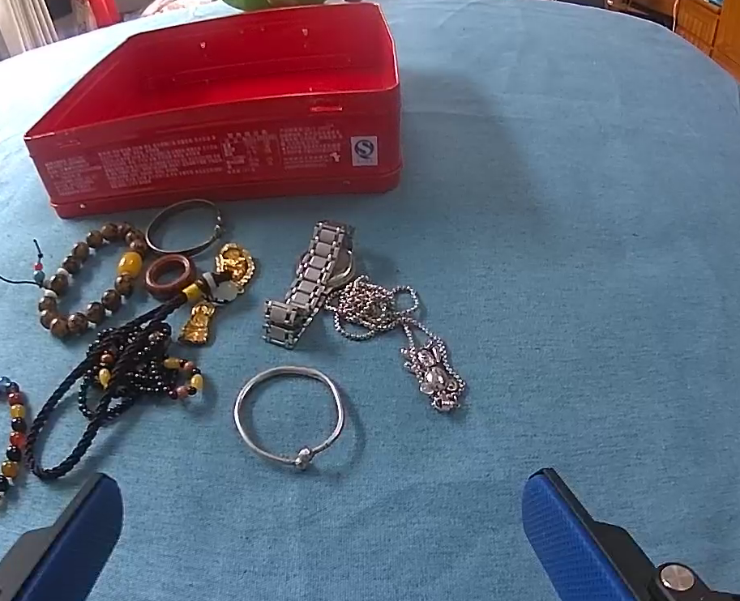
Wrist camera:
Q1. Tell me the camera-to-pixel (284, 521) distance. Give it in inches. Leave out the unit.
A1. 6.8

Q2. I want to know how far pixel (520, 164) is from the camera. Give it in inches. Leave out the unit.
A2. 13.2

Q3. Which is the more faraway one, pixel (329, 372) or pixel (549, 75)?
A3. pixel (549, 75)

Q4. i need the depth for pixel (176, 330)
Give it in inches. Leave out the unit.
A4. 9.3

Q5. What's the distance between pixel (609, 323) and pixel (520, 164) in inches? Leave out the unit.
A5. 5.7

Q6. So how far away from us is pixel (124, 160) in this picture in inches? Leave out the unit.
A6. 10.9

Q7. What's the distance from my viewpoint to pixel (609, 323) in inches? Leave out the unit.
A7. 9.4

